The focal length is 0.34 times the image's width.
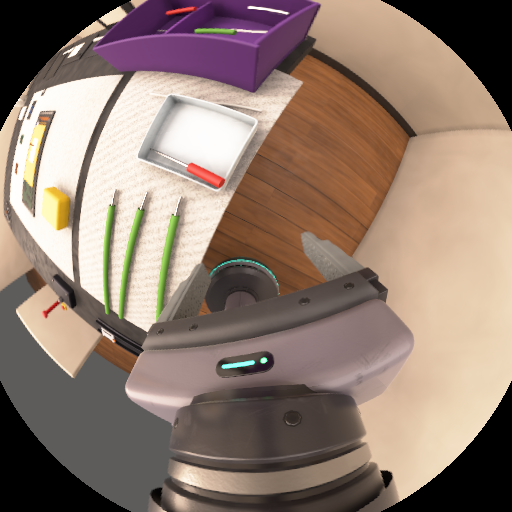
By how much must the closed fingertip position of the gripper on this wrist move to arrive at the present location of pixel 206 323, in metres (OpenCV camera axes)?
(-0.020, 0.028, -0.115)

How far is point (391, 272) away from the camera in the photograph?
0.732 m

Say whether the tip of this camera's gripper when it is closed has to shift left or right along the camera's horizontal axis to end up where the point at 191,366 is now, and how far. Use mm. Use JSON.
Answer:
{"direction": "left", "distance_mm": 20}

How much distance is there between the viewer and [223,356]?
0.051 metres

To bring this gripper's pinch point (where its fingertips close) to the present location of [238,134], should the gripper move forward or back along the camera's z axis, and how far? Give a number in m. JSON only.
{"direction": "forward", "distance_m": 0.047}

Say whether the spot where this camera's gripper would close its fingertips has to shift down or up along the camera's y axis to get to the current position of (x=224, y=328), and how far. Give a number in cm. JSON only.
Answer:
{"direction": "down", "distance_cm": 2.7}

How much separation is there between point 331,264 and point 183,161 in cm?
27.8

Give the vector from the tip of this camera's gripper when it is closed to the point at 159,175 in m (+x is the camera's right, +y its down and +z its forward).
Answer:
(-0.172, -0.148, 0.067)

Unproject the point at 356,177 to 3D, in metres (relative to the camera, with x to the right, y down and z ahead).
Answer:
(0.661, -0.517, 0.914)

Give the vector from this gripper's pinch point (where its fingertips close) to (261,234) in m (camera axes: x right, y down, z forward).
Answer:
(0.036, -0.134, 0.862)

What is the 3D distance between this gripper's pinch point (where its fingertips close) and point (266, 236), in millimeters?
878

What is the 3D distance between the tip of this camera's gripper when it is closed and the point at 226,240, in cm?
89.4

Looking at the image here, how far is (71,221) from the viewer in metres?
0.264

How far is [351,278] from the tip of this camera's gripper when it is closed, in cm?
12.6

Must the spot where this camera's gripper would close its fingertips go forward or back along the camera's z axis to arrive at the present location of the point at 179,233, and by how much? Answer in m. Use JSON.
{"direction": "forward", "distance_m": 0.109}

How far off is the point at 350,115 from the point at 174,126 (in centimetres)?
117.5

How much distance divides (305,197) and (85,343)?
168.7cm

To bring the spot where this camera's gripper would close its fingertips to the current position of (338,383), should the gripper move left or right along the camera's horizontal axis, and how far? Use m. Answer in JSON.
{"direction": "right", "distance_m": 0.024}

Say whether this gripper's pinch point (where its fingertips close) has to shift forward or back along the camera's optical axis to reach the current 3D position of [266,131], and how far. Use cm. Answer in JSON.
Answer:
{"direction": "forward", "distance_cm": 4.8}

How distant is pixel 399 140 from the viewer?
2.548ft
